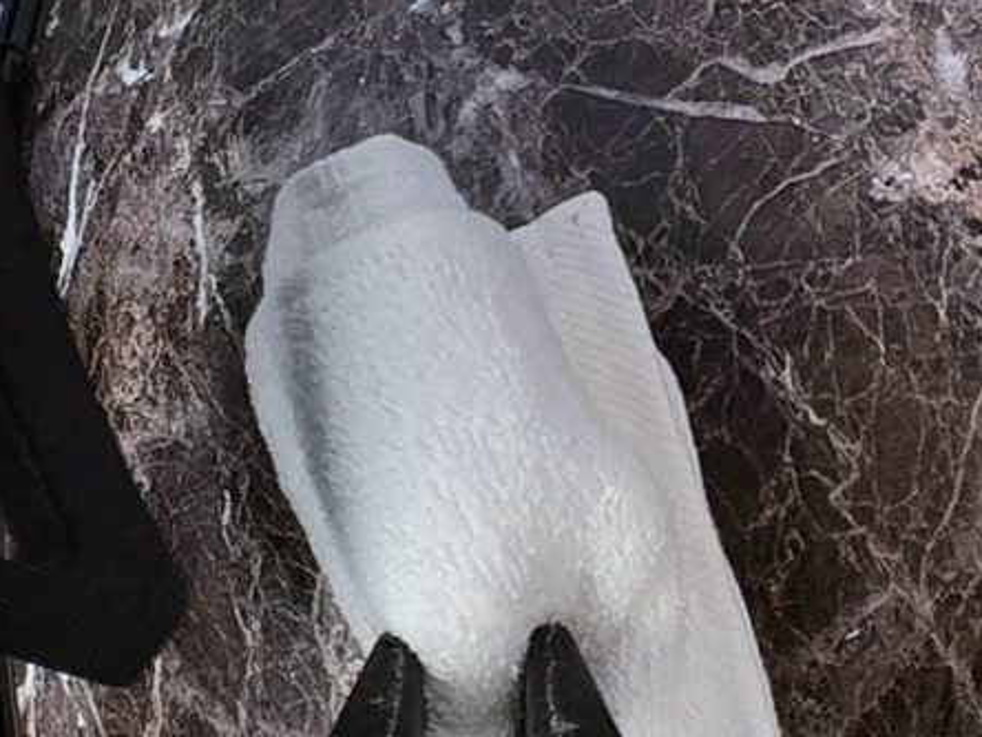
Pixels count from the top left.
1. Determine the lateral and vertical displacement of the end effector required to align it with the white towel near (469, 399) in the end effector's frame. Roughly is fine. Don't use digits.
Zero centimetres left, three centimetres up
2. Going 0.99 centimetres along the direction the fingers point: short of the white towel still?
Yes
